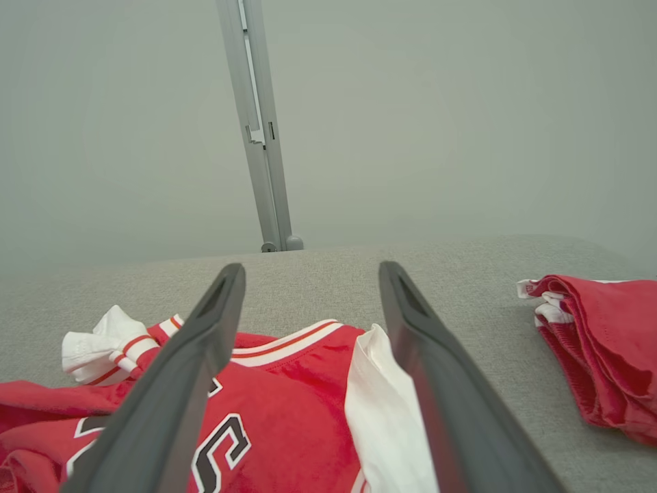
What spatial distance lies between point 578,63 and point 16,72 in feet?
3.52

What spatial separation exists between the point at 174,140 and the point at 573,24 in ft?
2.52

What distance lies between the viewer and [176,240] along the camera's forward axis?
2.545ft

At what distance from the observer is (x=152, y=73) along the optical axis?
61.2cm

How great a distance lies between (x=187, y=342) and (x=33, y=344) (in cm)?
37.4

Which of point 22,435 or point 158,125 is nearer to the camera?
point 22,435

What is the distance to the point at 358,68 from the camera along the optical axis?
2.071ft

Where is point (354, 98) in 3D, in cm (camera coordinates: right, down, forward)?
(4.8, -28.4, 65.5)

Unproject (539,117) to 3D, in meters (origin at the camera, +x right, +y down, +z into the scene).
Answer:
(0.404, -0.248, 0.674)

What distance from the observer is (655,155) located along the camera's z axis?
0.71 metres

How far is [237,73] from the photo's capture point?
0.62 meters

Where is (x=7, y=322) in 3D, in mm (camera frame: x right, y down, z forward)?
(-374, 89, 353)

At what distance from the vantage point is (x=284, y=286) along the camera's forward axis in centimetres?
38.7

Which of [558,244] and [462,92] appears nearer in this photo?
[558,244]

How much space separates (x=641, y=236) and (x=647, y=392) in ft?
2.64

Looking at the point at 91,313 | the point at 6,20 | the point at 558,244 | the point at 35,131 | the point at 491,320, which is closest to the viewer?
the point at 491,320

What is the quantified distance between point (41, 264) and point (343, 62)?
878 mm

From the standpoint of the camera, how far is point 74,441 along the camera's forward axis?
0.17 m

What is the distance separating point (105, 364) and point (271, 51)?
0.59 meters

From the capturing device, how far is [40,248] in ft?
2.56

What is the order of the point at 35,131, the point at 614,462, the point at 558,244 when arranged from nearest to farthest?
the point at 614,462, the point at 558,244, the point at 35,131

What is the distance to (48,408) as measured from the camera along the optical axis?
7.69 inches

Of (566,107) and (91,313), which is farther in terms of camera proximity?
(566,107)
